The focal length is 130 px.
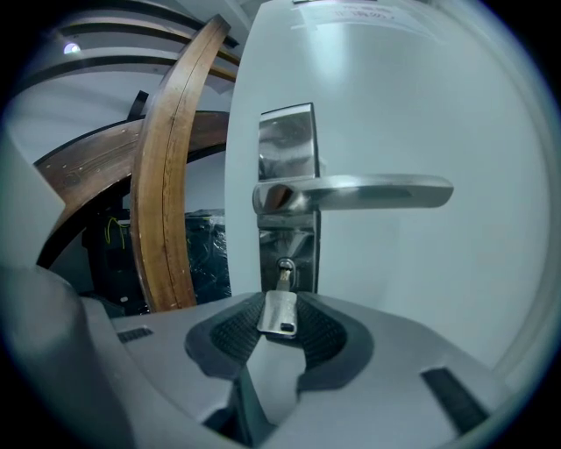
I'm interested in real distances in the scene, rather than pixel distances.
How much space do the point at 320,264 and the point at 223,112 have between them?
1001 millimetres

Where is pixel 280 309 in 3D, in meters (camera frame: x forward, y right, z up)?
(0.096, 0.000, -0.067)

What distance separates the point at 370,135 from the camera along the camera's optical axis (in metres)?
0.11

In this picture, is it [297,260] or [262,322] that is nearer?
[262,322]

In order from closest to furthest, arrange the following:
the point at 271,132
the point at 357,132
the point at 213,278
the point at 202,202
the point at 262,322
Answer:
the point at 262,322, the point at 357,132, the point at 271,132, the point at 213,278, the point at 202,202

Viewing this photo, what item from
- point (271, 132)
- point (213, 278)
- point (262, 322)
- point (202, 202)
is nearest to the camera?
point (262, 322)

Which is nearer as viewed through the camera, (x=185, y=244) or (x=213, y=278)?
(x=185, y=244)

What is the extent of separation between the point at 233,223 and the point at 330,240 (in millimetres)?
121

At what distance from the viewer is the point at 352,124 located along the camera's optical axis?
0.366 ft

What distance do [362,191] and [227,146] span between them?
0.19m

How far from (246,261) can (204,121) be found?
2.651 ft

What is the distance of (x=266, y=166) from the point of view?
0.14 m

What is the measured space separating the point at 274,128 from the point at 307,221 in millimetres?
116

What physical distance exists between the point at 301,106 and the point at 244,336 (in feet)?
0.75

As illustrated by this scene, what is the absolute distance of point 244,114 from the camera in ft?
0.51

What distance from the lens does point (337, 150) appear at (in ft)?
0.40

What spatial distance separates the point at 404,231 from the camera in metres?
0.10

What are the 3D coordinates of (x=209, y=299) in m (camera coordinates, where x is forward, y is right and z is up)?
(0.822, -0.527, -0.541)

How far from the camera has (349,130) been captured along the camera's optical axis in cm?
11.4

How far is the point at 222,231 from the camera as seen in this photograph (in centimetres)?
75.4

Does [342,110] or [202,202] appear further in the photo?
[202,202]

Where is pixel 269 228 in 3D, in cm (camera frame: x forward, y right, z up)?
(14.3, -1.3, -0.3)

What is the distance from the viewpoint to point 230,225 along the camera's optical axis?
17.1 cm
